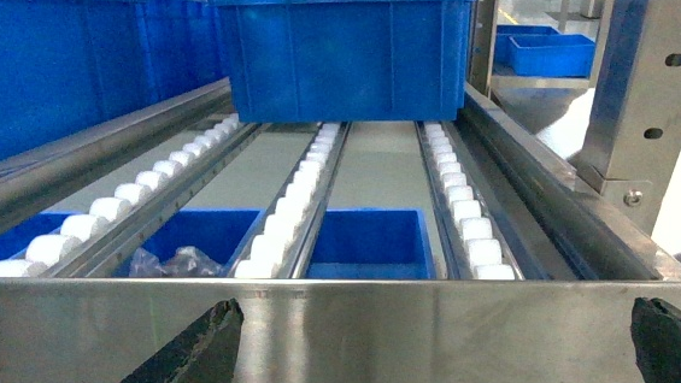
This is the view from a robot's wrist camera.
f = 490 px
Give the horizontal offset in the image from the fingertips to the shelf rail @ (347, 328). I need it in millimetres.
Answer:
32 millimetres left
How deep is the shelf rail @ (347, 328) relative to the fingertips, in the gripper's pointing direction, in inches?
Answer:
3.9 inches
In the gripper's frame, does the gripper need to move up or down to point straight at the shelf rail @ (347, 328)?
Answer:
down
